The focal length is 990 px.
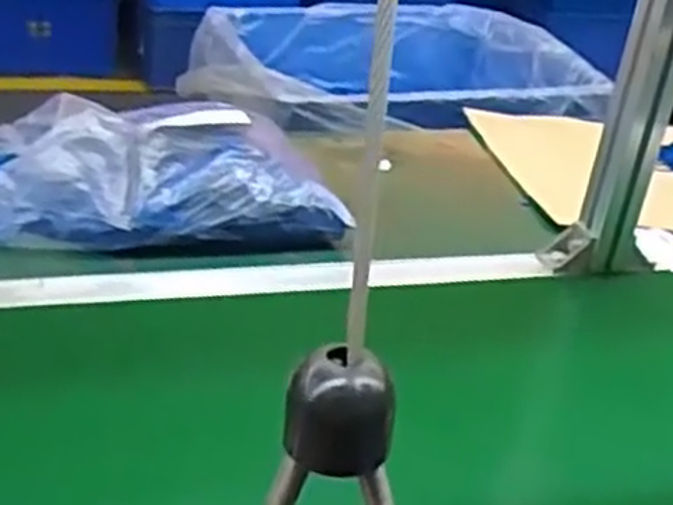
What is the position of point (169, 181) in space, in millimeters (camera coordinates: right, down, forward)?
(-153, -66, 909)

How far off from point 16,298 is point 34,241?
60 mm

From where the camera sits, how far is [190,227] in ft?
2.94

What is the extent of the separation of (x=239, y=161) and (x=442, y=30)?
33.35 inches

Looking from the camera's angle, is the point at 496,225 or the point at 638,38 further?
the point at 496,225

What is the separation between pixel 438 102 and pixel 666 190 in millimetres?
308

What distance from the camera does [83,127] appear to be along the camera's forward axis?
915 millimetres

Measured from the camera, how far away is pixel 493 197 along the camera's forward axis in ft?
4.20

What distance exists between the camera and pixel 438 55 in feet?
5.46

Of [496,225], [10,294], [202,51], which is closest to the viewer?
[10,294]

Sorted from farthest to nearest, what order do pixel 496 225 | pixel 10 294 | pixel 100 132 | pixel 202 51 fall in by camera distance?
pixel 202 51 > pixel 496 225 > pixel 100 132 > pixel 10 294

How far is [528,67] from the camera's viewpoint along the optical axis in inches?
64.33

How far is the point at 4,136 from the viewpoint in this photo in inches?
38.97

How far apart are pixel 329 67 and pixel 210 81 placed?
9.99 inches

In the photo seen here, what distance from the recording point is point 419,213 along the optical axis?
4.278ft

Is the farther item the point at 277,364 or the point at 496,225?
the point at 496,225

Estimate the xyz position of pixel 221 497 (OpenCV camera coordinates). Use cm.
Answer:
(-11.2, 24.0, 96.9)

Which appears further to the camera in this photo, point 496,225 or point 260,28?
point 260,28

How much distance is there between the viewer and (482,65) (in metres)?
1.73

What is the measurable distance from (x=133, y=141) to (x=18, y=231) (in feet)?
0.46

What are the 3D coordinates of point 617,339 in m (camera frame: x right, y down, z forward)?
(0.292, 0.090, 1.047)

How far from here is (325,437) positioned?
0.435 ft

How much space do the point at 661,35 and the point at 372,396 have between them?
834 millimetres
